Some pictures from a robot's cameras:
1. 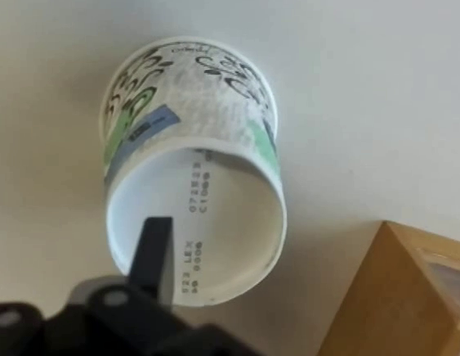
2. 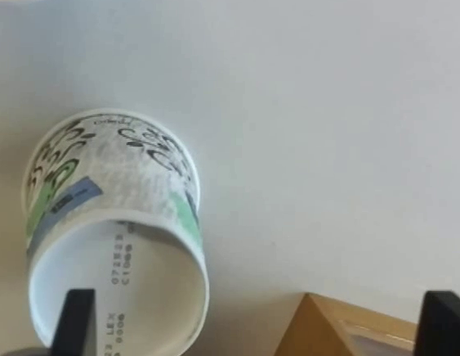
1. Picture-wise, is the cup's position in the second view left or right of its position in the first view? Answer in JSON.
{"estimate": "left"}
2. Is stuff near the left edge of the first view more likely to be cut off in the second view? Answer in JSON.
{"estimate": "yes"}
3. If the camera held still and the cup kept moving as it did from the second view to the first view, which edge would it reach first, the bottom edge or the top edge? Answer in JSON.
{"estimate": "the top edge"}
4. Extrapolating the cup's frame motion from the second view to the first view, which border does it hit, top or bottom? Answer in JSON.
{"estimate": "top"}
